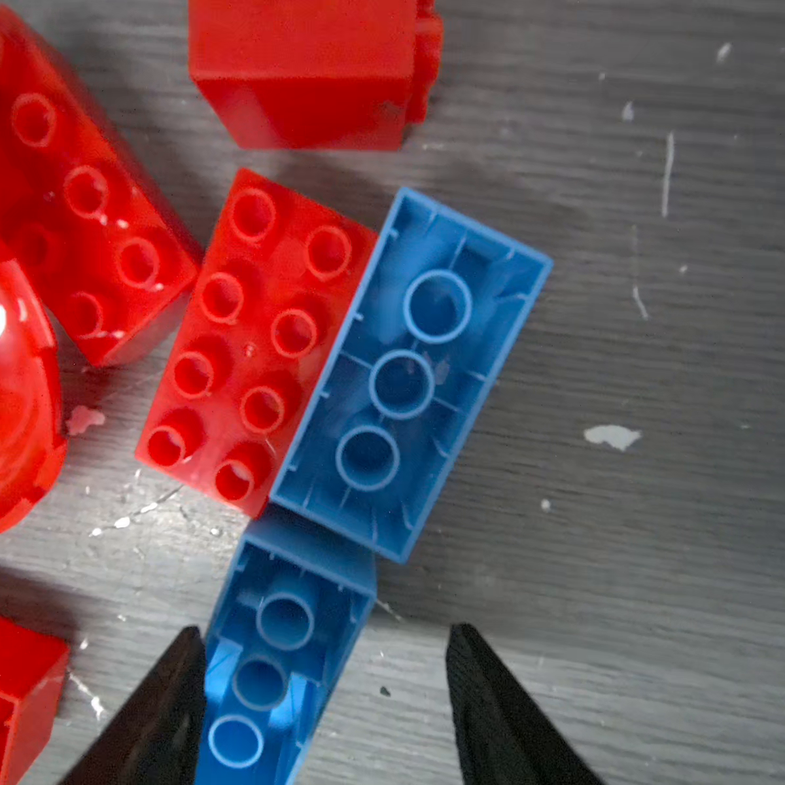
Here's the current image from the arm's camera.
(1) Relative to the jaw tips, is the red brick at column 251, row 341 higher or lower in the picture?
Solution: Higher.
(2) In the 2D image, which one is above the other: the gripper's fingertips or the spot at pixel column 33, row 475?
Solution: The spot at pixel column 33, row 475.
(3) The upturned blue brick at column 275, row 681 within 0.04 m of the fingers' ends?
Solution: Yes.
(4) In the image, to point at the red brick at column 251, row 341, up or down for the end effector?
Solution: Up.
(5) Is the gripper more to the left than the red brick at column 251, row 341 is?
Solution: No.
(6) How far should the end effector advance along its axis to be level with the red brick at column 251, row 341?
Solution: About 0.026 m.
